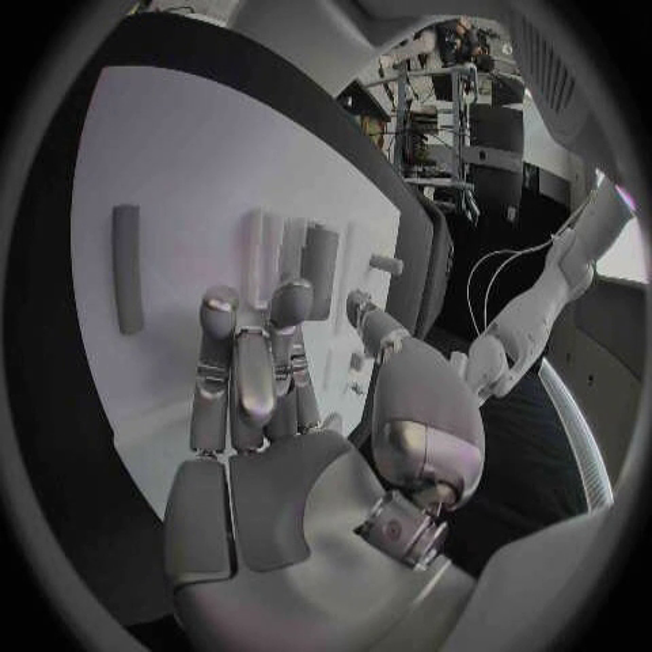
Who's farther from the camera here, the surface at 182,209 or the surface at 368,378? The surface at 368,378
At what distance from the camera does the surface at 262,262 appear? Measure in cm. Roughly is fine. ~13 centimetres
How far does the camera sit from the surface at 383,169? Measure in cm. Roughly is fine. ~21 centimetres
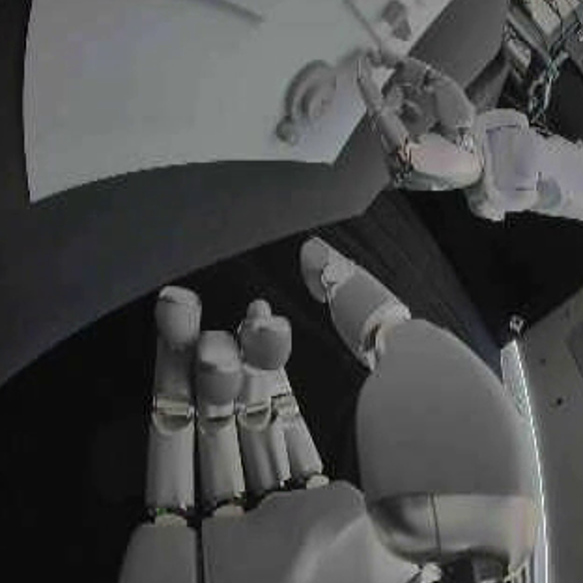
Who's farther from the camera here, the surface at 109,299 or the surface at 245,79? The surface at 109,299
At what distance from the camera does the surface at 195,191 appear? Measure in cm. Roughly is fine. ~25 centimetres
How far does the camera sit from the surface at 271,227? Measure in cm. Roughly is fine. ~44 centimetres
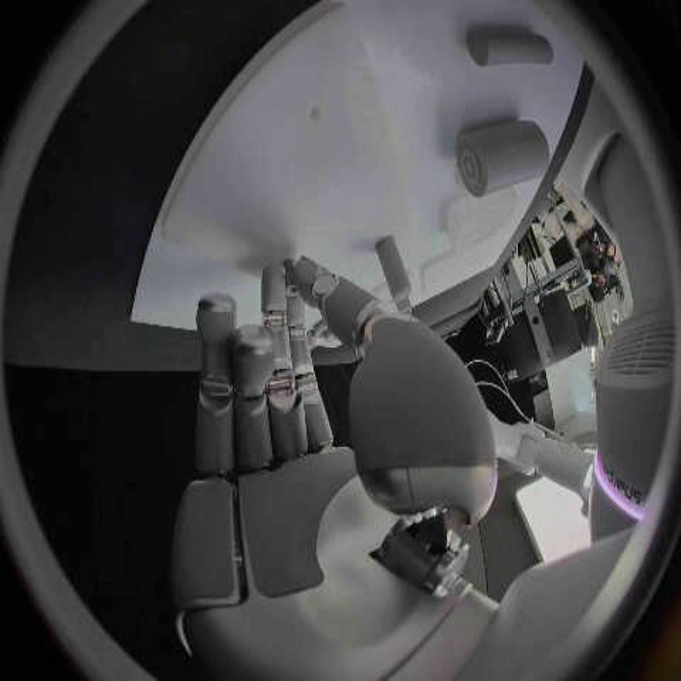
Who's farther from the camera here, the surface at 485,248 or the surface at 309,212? The surface at 485,248
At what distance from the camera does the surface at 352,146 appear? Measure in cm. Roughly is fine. ~7 centimetres
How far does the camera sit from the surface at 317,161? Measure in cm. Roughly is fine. ~7 centimetres
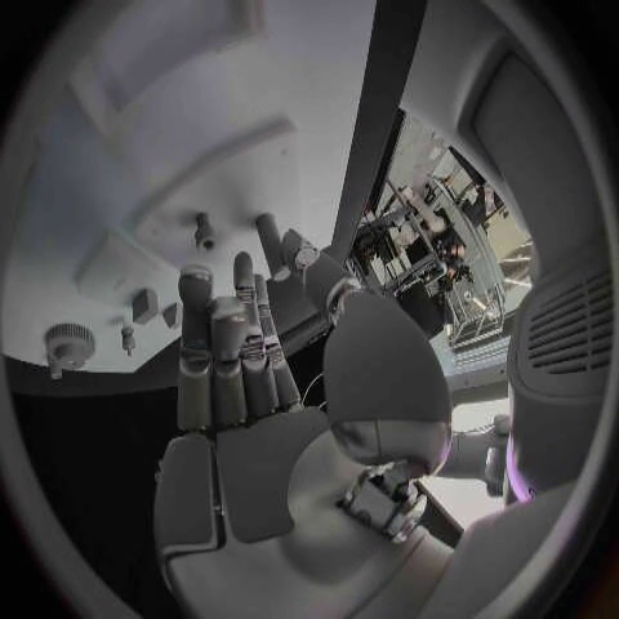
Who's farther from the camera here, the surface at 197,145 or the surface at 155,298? The surface at 155,298
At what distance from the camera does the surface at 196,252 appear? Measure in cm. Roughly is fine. ~12 centimetres
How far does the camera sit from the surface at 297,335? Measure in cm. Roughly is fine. ~93 centimetres
